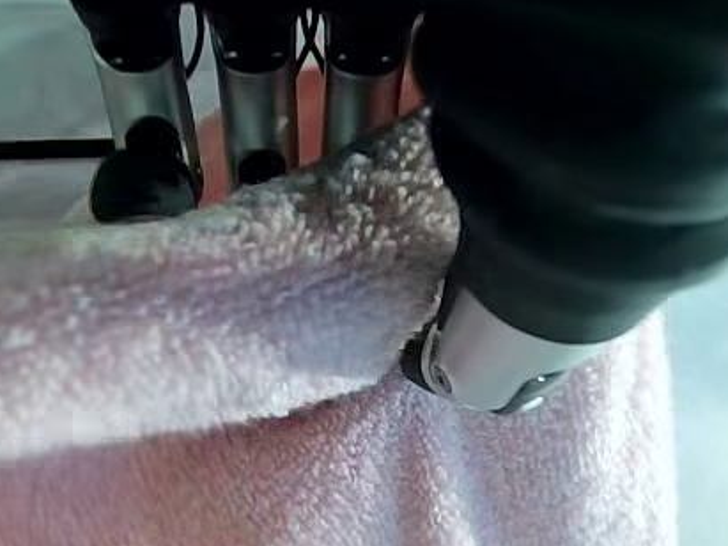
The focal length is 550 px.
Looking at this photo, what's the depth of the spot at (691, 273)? Roughly 70 mm
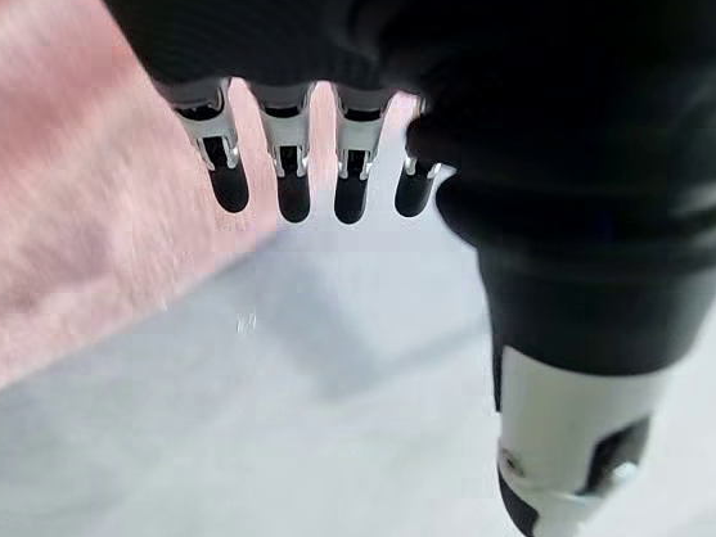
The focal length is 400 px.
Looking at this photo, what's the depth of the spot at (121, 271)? Roughly 219 mm
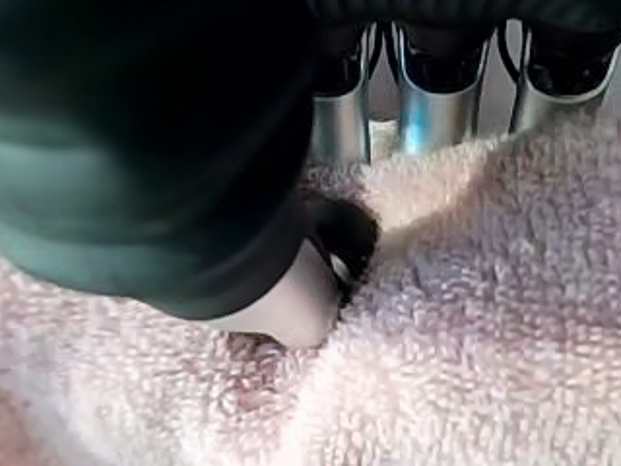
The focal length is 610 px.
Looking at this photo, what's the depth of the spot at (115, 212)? Roughly 68 mm
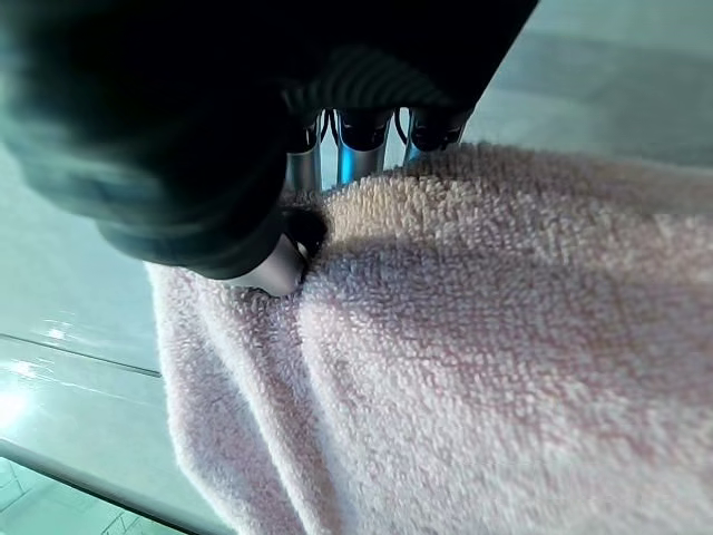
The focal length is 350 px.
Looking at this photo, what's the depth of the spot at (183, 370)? Roughly 118 mm
